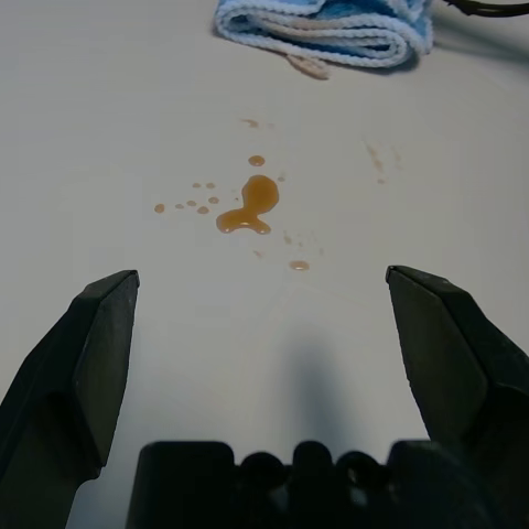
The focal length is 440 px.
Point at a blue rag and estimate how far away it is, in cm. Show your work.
Position in the image: (366, 33)
Edge pixels: (219, 34), (431, 34)
Apparent span = 431 − 219 = 212 px
Physical span ≈ 17.2 cm
Distance from the camera = focal length × physical span ÷ apparent span = 440 × 17.2 ÷ 212 = 35.7 cm
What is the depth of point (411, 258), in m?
0.216
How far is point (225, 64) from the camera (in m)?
0.319
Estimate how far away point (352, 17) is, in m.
0.332
